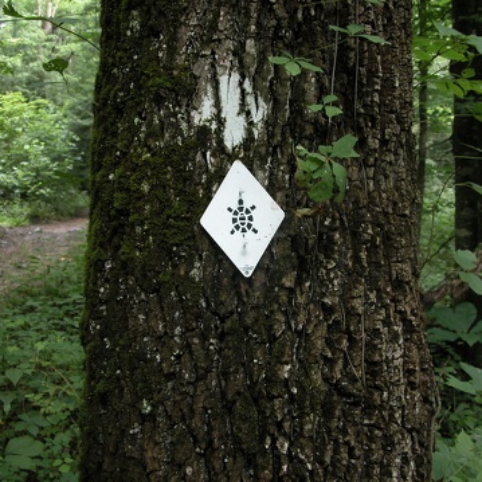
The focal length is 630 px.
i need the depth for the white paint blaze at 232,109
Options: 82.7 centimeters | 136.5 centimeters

82.7 centimeters

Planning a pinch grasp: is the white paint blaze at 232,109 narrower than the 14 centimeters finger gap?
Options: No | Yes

Yes

